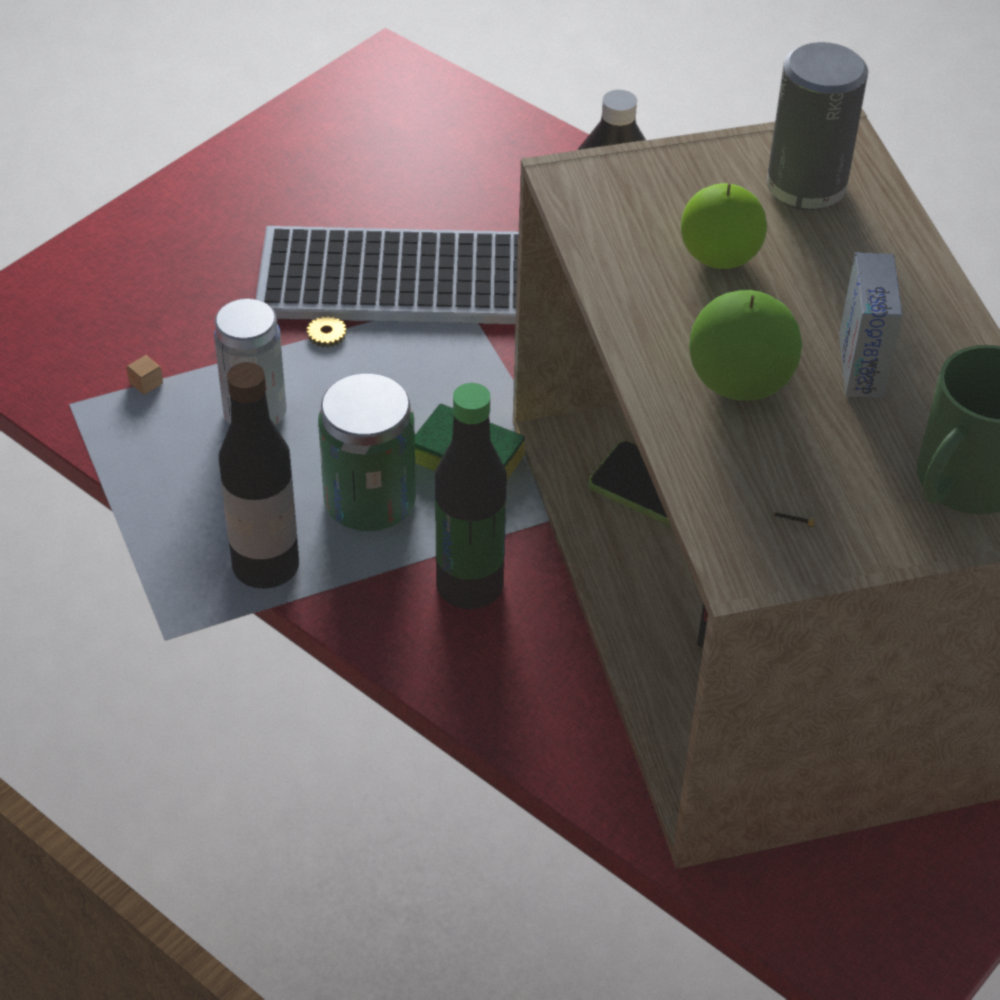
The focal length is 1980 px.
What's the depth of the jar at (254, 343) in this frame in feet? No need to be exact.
6 ft
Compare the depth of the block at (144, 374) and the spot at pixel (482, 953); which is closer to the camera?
The block at (144, 374)
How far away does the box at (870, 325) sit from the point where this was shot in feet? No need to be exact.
5 ft
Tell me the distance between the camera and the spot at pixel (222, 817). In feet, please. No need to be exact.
8 ft
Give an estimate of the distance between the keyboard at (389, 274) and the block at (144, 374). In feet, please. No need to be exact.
1 ft
